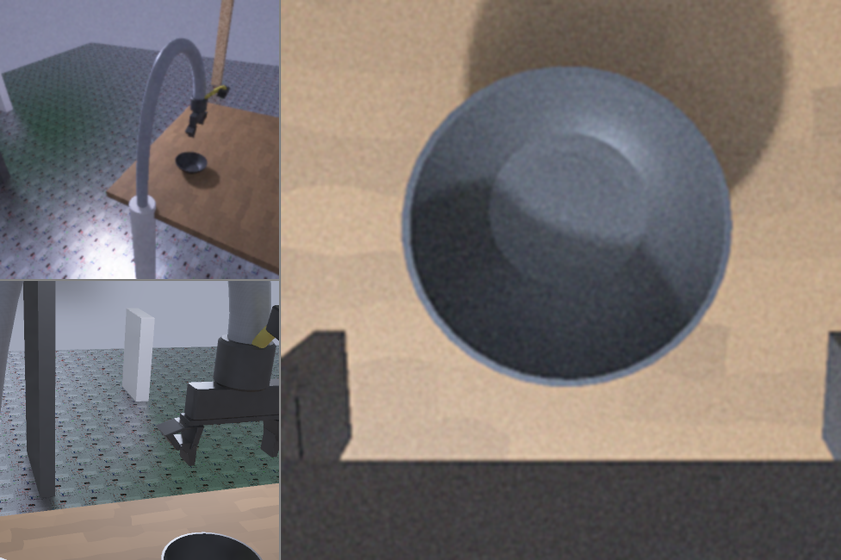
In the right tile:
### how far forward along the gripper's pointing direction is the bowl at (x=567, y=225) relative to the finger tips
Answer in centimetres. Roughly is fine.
approximately 19 centimetres

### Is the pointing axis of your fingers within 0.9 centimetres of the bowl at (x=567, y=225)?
no

